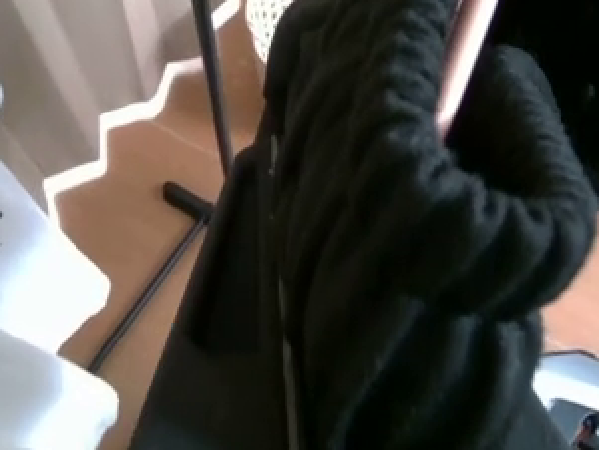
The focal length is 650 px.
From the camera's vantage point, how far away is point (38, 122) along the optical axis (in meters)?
1.215

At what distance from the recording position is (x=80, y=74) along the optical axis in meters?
1.236

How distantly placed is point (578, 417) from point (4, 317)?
2.831 feet

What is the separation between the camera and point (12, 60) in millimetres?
1053

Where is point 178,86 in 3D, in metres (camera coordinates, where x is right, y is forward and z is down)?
(-0.309, 1.587, -0.350)

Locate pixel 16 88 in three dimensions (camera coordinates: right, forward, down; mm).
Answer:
(-507, 1103, -244)

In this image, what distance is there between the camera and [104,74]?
4.287 ft

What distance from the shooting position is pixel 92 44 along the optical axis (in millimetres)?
1213

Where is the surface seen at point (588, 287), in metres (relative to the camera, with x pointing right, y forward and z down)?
(0.592, 1.368, 0.127)

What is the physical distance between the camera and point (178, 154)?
1504 millimetres

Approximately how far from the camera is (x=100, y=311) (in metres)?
1.318

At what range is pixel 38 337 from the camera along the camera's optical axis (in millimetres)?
794

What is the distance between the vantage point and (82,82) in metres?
1.255
